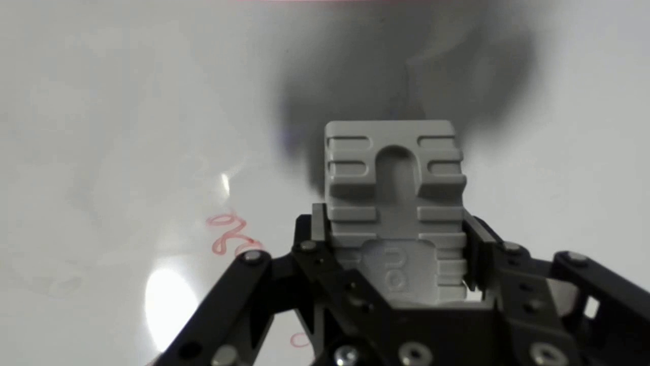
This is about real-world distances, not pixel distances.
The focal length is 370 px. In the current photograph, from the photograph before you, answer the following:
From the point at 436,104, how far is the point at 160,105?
143 millimetres

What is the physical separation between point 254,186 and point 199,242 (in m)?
0.042

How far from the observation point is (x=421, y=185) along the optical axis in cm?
14.2

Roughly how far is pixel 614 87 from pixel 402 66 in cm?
12.7

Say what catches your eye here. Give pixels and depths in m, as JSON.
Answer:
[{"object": "whiteboard eraser", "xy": [396, 193], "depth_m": 0.146}]

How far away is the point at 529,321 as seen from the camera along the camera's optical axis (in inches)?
3.29

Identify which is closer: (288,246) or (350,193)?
(350,193)

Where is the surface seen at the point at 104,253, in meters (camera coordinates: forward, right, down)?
(0.188, -0.111, 0.036)

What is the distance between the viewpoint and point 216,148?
18.9 cm

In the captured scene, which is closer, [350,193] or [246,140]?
[350,193]

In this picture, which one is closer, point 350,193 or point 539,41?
point 350,193

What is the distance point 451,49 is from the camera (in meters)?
0.198

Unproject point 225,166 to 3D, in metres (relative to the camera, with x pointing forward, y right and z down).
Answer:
(0.192, -0.051, -0.009)

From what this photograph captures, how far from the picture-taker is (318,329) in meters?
0.109

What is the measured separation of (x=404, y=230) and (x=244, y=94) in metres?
0.103

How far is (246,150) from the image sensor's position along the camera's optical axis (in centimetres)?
19.1

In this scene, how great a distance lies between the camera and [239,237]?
0.201 meters

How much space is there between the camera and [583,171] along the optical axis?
22.4 cm
